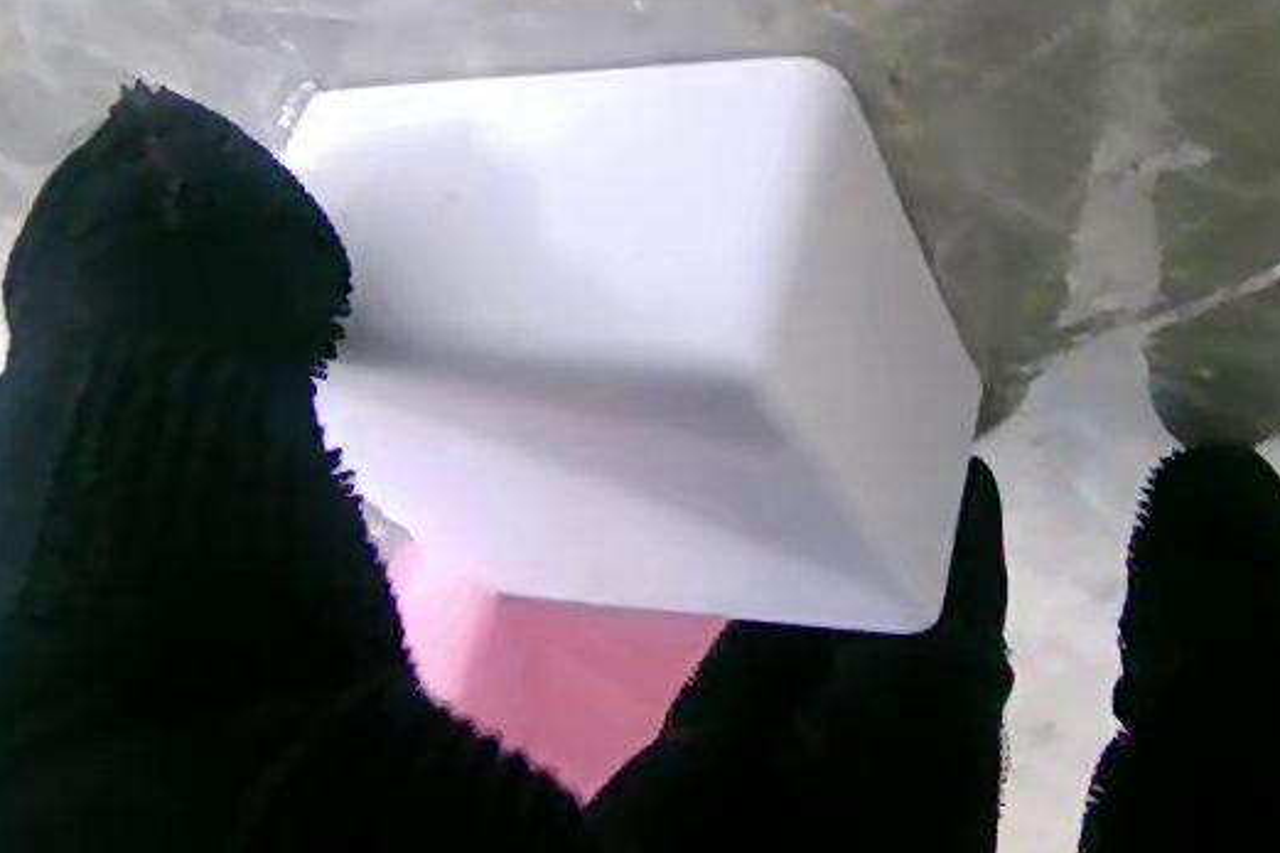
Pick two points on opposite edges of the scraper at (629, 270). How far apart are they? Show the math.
Physical size ≈ 5.0 cm
Edges: (615, 70), (655, 610)
Apparent size = √((655 - 615)² + (610 - 70)²) = 541 px
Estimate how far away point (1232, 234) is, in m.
0.121
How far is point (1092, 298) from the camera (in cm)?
13.4
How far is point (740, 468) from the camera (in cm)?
10.3
